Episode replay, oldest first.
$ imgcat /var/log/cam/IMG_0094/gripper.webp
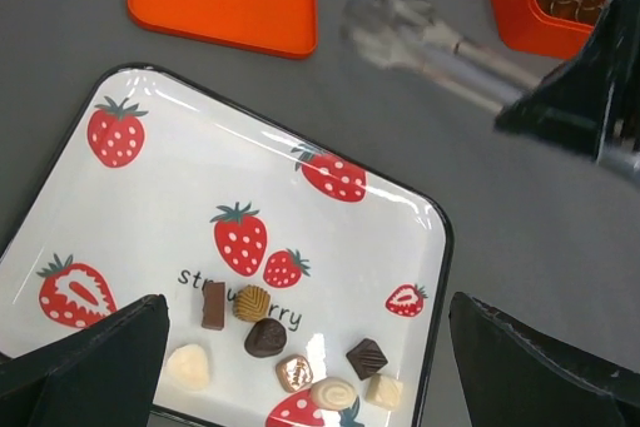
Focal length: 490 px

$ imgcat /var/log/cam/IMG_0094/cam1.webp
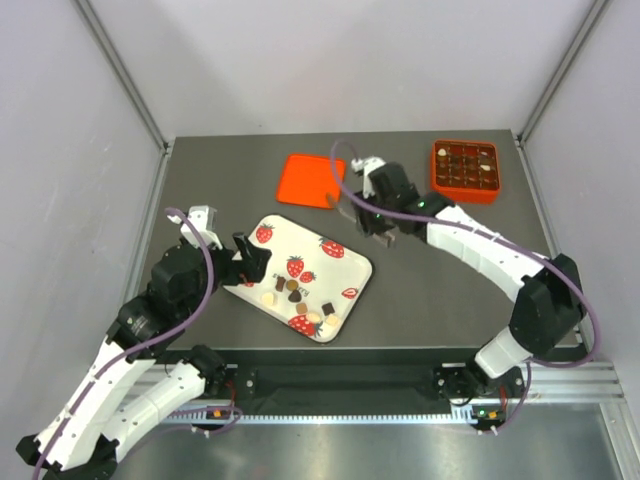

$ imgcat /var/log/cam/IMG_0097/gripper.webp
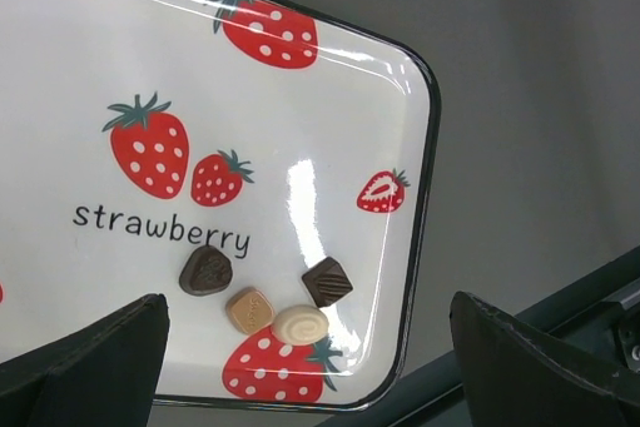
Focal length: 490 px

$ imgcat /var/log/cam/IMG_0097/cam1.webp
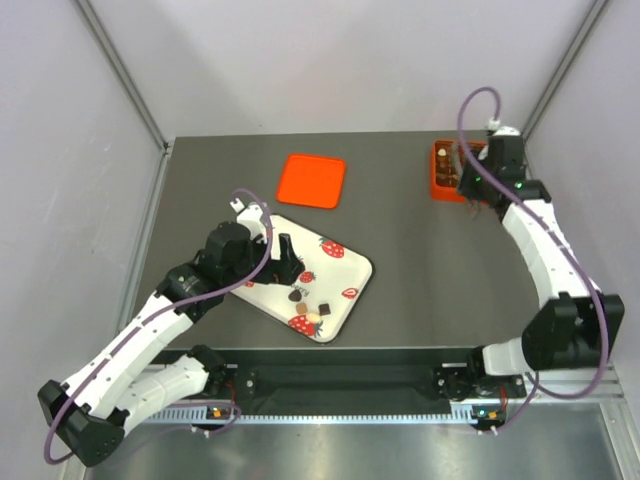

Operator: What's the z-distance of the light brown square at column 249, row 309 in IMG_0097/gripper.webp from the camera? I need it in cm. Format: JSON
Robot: {"estimate_cm": 31.6}
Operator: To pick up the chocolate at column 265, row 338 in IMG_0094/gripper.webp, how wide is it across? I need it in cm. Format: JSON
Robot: {"estimate_cm": 3.1}
